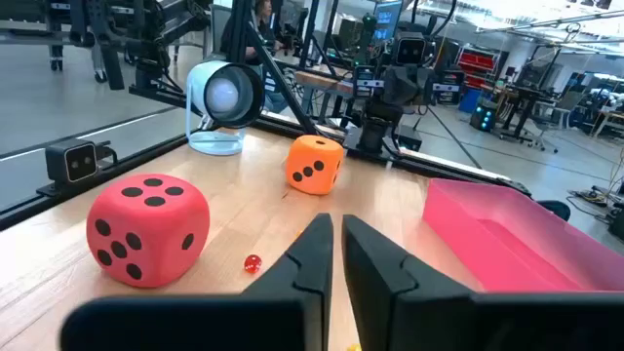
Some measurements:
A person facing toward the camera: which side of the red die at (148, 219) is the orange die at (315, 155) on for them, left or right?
left

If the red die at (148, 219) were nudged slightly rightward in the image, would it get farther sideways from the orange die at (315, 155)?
no

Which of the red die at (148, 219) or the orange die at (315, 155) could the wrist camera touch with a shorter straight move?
the red die

